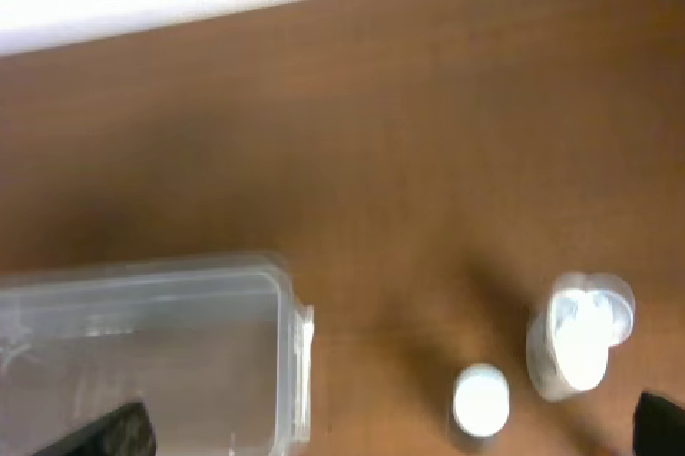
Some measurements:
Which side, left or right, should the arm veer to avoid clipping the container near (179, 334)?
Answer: right
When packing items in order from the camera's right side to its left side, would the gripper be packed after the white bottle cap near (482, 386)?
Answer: yes
